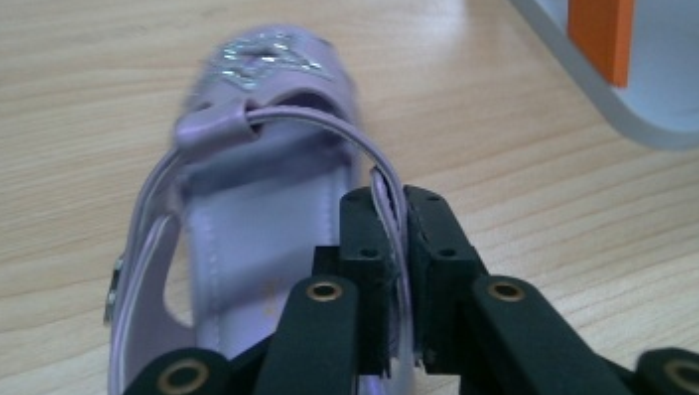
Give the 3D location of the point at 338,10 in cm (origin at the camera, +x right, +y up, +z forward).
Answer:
(-0.6, 10.1, 23.3)

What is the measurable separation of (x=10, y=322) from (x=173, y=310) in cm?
5.7

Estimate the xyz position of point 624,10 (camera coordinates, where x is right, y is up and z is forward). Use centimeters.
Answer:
(11.2, 7.6, 17.6)

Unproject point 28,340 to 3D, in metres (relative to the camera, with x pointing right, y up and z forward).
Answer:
(-0.105, -0.047, 0.138)

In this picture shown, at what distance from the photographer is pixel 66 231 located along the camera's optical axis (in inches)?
6.28

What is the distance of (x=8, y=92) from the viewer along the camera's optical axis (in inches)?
7.70

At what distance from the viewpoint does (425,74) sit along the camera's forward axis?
0.208 m

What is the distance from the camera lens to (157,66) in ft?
0.680

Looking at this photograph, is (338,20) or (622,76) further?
(338,20)

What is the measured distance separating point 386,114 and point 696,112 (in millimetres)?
133

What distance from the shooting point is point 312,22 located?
0.744 ft

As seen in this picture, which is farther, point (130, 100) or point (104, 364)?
point (130, 100)

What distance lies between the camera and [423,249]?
0.080 m

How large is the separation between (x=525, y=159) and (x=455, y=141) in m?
0.030

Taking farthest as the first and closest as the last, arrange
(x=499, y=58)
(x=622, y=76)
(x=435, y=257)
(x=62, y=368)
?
1. (x=499, y=58)
2. (x=622, y=76)
3. (x=62, y=368)
4. (x=435, y=257)

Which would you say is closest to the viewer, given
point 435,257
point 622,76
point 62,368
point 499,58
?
point 435,257

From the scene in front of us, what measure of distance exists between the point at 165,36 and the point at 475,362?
21.7 cm

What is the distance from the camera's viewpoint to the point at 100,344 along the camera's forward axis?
138 mm

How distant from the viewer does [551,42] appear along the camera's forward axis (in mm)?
217

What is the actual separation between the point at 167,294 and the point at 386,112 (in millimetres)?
117

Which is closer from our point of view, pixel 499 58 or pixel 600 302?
pixel 600 302

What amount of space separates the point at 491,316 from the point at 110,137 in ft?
0.580

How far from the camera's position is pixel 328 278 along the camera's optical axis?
0.241ft
